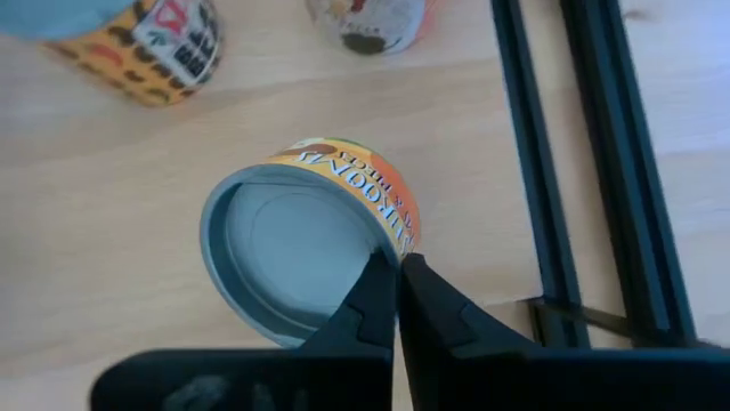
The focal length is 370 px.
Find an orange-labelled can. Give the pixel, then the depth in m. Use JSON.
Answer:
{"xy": [307, 246], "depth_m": 0.111}

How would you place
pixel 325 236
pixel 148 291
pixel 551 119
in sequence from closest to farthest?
pixel 325 236, pixel 148 291, pixel 551 119

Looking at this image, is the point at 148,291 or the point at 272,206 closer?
the point at 272,206

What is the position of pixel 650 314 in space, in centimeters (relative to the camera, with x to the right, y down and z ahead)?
(13.6, 5.3, 17.4)

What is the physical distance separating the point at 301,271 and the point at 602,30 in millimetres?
187

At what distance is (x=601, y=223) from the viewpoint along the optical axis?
0.185 meters

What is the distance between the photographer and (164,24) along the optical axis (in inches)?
4.96

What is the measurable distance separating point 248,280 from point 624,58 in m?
0.198

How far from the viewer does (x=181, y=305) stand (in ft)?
0.519

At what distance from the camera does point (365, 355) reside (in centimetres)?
3.4

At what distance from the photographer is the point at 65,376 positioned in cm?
15.6

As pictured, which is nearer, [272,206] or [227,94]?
[272,206]

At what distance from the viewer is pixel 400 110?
0.164 metres

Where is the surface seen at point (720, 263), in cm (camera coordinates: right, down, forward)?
(17.9, 3.0, 18.4)

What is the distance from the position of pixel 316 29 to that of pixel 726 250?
9.02 inches

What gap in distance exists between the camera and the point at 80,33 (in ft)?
0.365

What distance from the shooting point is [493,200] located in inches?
6.36

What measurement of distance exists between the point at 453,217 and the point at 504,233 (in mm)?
23
